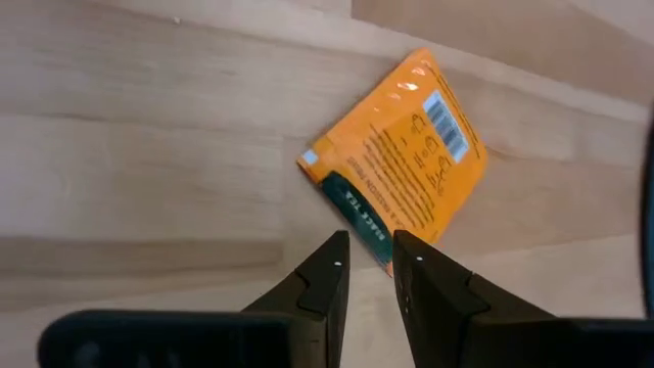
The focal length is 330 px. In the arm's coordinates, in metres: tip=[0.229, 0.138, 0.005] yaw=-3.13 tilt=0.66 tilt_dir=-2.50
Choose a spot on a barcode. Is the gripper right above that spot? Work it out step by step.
Barcode: pixel (434, 106)
Spot straight below the gripper: (337, 241)
Gap right in the image ≈ 0.042 m
Gap up in the image ≈ 0.054 m
Image right, in the arm's axes = (cos(yaw), sin(yaw)) = (cos(-3.13), sin(-3.13)) = (-1.000, -0.012)
Image up, in the arm's axes = (-sin(yaw), cos(yaw)) = (0.012, -1.000)
Move = gap right * image right + gap up * image up = 0.042 * (-1.000, -0.012) + 0.054 * (0.012, -1.000) = (-0.041, -0.055) m
Goal = tip + move = (0.229, 0.138) + (-0.041, -0.055) = (0.188, 0.083) m
Length of the move = sqrt((-0.041)^2 + (-0.055)^2) = 0.069 m
Lined up (within 0.02 m)? 0.069 >= 0.02, so no
